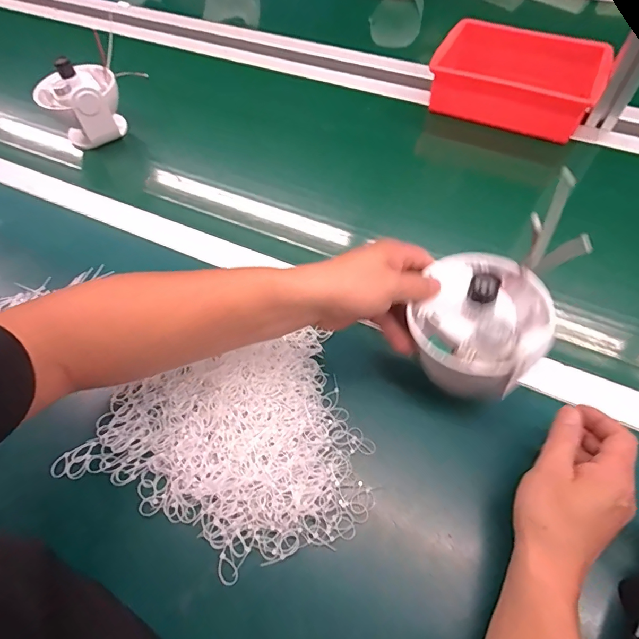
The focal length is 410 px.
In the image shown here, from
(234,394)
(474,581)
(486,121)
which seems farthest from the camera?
(486,121)

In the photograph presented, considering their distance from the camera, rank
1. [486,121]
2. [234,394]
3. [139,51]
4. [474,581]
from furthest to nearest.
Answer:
1. [139,51]
2. [486,121]
3. [234,394]
4. [474,581]

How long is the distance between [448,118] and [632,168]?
0.29 meters

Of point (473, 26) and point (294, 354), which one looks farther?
point (473, 26)

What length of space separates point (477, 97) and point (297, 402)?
1.788 feet

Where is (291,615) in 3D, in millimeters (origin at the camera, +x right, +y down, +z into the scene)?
(-23, 240, 334)

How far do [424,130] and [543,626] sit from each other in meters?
0.68

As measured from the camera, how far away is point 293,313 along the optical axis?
1.121ft

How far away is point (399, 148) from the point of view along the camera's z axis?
71.6 centimetres

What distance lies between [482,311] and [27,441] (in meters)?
0.45

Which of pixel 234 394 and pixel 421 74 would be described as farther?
pixel 421 74

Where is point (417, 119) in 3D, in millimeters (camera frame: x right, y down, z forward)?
(166, -339, 698)

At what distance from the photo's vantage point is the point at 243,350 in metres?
0.41

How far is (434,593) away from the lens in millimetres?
331

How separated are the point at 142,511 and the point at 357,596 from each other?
7.91 inches

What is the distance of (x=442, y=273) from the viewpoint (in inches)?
15.08

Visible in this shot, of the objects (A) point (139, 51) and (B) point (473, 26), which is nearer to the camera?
(B) point (473, 26)

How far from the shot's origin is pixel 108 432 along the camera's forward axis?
1.342 ft

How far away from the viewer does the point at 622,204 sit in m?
0.64

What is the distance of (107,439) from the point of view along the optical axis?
406 mm

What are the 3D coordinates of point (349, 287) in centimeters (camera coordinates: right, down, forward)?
(2.4, -2.5, 33.0)

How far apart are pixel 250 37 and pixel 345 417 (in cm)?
80.2

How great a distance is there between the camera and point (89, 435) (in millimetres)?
412
